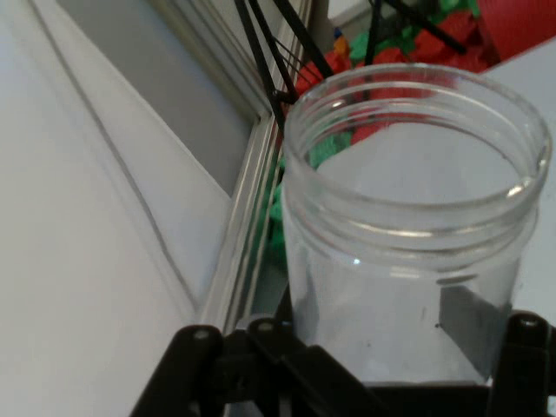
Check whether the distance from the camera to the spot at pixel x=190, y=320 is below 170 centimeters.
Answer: Yes.
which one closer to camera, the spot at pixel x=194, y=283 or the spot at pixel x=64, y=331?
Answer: In this photo, of the spot at pixel x=194, y=283 and the spot at pixel x=64, y=331, the one closer to the camera is the spot at pixel x=64, y=331.
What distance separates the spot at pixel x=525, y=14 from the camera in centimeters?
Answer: Seen from the camera, the spot at pixel x=525, y=14 lies at a depth of 75.9 centimeters.
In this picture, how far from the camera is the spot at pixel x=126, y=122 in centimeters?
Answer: Seen from the camera, the spot at pixel x=126, y=122 lies at a depth of 83.4 centimeters.
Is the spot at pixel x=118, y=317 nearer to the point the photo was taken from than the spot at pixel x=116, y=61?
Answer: Yes.
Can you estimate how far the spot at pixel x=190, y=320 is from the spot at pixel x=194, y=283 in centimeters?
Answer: The segment joining the spot at pixel x=194, y=283 and the spot at pixel x=190, y=320 has a length of 6.0 centimeters.
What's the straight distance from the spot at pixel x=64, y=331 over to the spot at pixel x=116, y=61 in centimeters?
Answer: As the crow flies, the spot at pixel x=64, y=331 to the spot at pixel x=116, y=61 is 45.6 centimeters.
